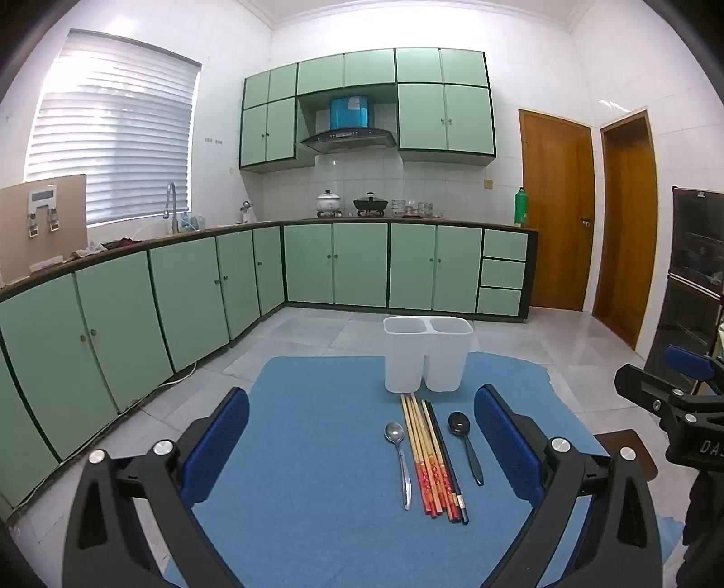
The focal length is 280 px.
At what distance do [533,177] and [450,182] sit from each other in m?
0.846

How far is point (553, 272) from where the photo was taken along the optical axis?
227.8 centimetres

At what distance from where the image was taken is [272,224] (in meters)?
2.131

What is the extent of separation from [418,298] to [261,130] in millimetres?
2108

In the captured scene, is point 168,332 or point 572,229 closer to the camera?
point 168,332

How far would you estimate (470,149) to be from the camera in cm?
177.3

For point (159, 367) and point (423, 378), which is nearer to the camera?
point (423, 378)

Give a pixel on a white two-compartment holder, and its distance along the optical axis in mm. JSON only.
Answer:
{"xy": [426, 353], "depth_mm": 456}

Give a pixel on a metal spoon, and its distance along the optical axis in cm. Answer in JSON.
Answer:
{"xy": [401, 462], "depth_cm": 32.6}

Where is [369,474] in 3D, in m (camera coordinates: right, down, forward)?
(0.011, 0.213, 0.312)

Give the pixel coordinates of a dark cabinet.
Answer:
[697,272]

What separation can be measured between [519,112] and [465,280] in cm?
182.5

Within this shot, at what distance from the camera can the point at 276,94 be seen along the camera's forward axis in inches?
76.05

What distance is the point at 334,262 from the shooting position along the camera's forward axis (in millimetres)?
2262

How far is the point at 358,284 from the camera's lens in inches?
89.54

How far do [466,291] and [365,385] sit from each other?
178.2cm

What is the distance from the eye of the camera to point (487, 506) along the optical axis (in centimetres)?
24.4

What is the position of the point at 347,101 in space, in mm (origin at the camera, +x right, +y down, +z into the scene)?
(-124, -1850, 1972)

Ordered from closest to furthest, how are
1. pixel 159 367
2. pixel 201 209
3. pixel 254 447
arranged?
pixel 254 447 < pixel 159 367 < pixel 201 209

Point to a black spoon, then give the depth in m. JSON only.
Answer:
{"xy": [459, 425], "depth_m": 0.372}

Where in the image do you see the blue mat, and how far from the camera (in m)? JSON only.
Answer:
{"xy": [317, 430], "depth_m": 0.390}

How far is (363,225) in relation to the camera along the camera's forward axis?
6.905 ft
